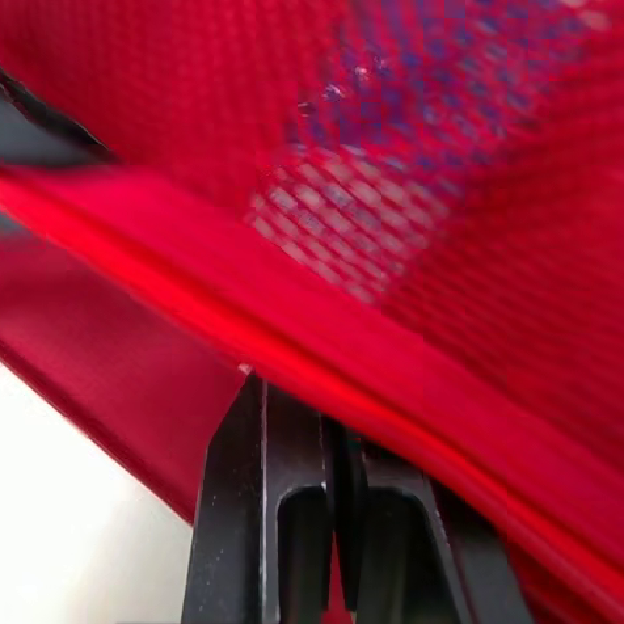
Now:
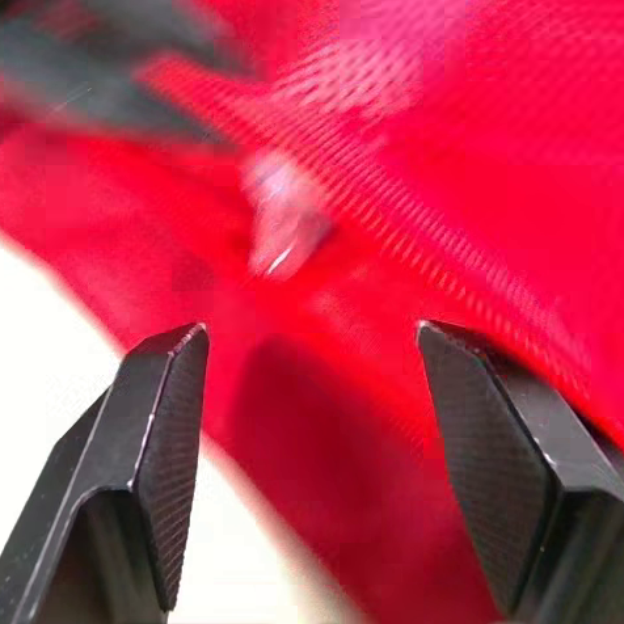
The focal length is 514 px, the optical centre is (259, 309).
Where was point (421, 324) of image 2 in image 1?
moved
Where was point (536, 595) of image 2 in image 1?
on the gripper
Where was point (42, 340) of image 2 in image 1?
out of view
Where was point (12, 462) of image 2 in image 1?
out of view
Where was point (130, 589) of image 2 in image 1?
on the gripper
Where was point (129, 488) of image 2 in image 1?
on the gripper
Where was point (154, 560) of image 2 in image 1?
on the gripper
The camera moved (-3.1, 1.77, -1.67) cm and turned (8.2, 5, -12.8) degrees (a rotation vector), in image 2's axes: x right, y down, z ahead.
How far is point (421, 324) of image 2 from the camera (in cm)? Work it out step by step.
Match in image 1: it moved, so can't triangulate
Depth by eye ≈ 9.3 cm
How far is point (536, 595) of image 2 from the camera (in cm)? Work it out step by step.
Match in image 1: it moves with the camera, so can't triangulate
Depth by eye ≈ 6.3 cm
